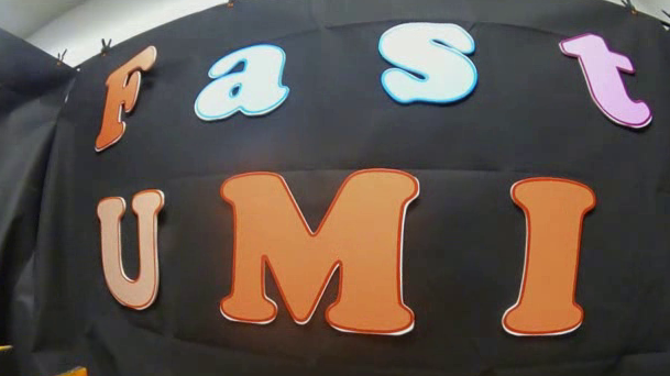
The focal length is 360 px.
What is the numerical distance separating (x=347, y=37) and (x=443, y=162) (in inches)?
13.93

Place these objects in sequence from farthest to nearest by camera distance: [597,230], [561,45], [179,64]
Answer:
1. [179,64]
2. [561,45]
3. [597,230]

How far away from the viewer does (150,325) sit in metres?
0.66

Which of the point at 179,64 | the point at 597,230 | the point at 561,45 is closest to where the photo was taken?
the point at 597,230

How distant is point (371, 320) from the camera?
0.52 metres

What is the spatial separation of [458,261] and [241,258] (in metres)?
0.36

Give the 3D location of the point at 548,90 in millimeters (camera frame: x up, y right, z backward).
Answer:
(227, 380, -541)

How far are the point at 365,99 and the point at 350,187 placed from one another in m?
0.19

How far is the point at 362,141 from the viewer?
592 mm

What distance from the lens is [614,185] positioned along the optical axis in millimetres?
477

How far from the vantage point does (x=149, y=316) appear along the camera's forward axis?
65.6 centimetres

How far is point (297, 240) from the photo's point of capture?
569 millimetres

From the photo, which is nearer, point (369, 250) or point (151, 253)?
point (369, 250)

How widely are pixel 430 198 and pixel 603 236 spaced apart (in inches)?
12.39

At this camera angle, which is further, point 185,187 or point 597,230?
point 185,187

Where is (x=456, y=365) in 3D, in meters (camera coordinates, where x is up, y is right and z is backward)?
(-0.315, 0.204, -0.483)

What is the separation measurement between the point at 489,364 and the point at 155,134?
2.815ft

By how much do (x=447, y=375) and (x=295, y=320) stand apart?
282 millimetres

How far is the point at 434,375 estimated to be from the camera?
49.0 centimetres

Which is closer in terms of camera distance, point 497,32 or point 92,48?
point 497,32

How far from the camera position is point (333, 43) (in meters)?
0.67

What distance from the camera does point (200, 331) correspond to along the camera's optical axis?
0.61m

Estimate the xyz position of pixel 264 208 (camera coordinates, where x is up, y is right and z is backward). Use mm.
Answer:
(-37, -120, -598)
